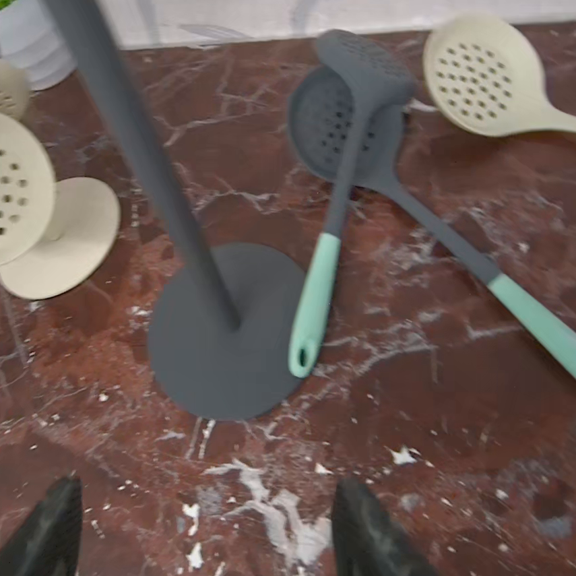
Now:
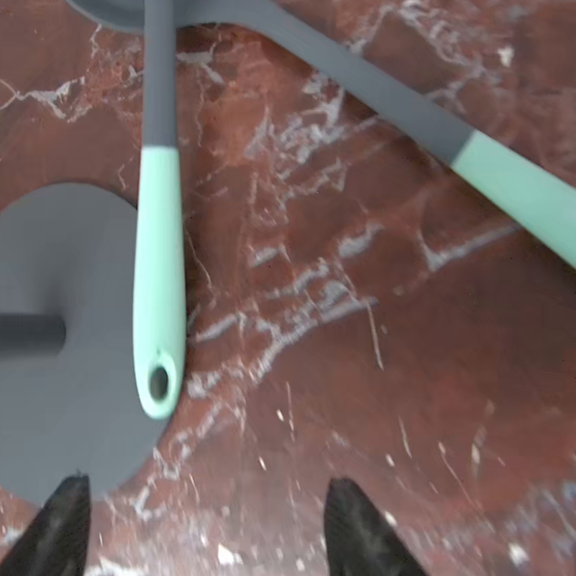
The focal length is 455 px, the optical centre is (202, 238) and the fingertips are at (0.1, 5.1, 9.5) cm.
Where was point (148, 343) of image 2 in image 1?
[303, 331]
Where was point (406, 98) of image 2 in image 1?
[471, 251]
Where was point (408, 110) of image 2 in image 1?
[470, 257]
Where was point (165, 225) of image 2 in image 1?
[327, 274]
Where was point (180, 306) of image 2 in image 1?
[324, 320]
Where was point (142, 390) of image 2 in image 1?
[292, 357]
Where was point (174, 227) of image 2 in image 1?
[330, 278]
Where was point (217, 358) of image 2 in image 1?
[335, 358]
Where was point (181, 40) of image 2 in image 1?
[350, 190]
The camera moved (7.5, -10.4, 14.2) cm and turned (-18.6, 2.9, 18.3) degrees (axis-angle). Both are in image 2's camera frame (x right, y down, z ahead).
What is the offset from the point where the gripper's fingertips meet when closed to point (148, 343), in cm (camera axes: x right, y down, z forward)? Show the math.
In image 1: (303, 331)
Lens distortion: small
Corrected for the turn = (303, 331) rotated by (18.6, -2.9, -18.3) degrees = (279, 152)
Parallax in y = 152 − 343 = -191 px
Pixels from centre = 152 − 238 = -86 px
Depth = (focal length × move down − pixels from centre × move ahead) / parallax = (455 × (-10.4) − (-86) × 14.2) / (-191) = (-4732 − (-1221.2)) / (-191) = -3510.8 / (-191) = 18.4 cm
Right of the camera ≈ -2.2 cm
Down from the camera ≈ 3.9 cm
Offset = (right, down, depth) − fingertips = (-2.2, 3.9, 18.4) − (0.1, 5.1, 9.5) = (-2.3, -1.2, 8.9) cm
Is that point where the fingertips would close? no
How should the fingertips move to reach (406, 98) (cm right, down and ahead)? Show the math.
In image 1: (471, 251)
Lens distortion: small, but non-square pixels can throw off triangulation
Depth by eye ≈ 16.5 cm
Right of the camera ≈ 7.4 cm
Down from the camera ≈ -4.8 cm
Offset = (right, down, depth) − fingertips = (7.4, -4.8, 16.5) − (0.1, 5.1, 9.5) = (7.3, -9.9, 7.0) cm
Is that point where the fingertips would close? no
